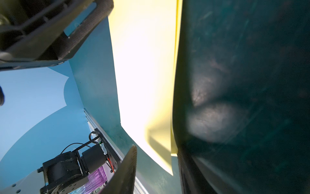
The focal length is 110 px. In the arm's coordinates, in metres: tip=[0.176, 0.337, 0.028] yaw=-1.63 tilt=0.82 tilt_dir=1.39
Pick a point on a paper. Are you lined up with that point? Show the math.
Paper: pixel (144, 67)
Where the gripper would land if lowered vertically: (165, 143)
Offset right in the image ≈ -0.024 m
Offset up in the image ≈ 0.065 m
Image right, in the arm's axes = (cos(yaw), sin(yaw)) = (cos(-1.63), sin(-1.63)) = (-0.059, -0.998)
Image up, in the arm's axes = (-sin(yaw), cos(yaw)) = (0.998, -0.059)
Move = offset right * image right + offset up * image up = -0.024 * (-0.059, -0.998) + 0.065 * (0.998, -0.059) = (0.066, 0.020) m
Target = tip + move = (0.176, 0.337) + (0.066, 0.020) = (0.242, 0.357) m
Distance to move = sqrt(0.066^2 + 0.020^2) = 0.069 m
Lined up (within 0.02 m)? 0.069 >= 0.02, so no
